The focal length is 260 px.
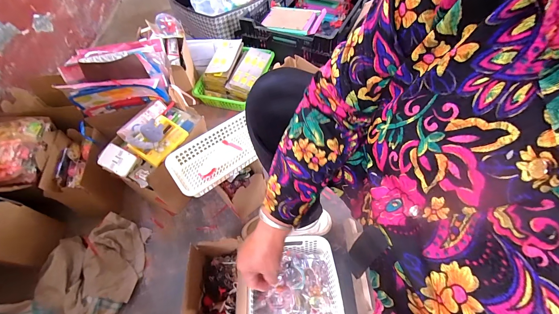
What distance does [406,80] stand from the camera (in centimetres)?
23.0

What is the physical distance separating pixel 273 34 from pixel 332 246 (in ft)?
2.771

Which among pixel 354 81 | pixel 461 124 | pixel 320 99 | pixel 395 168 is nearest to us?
pixel 461 124

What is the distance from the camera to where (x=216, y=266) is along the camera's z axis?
65.6 cm

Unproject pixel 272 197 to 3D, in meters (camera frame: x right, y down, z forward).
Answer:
(-0.010, 0.056, 0.372)

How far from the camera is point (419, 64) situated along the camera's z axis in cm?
21.3

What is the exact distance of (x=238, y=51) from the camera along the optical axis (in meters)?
1.066

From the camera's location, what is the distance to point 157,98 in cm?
74.2

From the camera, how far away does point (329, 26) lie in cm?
130.8

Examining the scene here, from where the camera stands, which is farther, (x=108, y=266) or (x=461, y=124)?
(x=108, y=266)

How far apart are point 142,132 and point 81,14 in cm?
120.3

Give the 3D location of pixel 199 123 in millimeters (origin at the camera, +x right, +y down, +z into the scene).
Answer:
(-213, -88, 700)

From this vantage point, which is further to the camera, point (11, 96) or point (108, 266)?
point (11, 96)

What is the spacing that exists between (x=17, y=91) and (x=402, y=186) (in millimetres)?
1170

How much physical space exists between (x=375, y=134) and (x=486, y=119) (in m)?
0.106

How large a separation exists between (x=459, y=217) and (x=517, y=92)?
3.33 inches

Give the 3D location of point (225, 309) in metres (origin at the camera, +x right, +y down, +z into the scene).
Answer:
(-0.116, 0.330, 0.575)

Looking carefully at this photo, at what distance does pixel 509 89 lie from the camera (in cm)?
15.1

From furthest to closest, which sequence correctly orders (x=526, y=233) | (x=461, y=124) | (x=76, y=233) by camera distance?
(x=76, y=233) → (x=461, y=124) → (x=526, y=233)

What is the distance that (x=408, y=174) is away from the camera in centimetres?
22.4

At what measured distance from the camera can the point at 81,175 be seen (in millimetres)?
713

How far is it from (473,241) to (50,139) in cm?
94.9
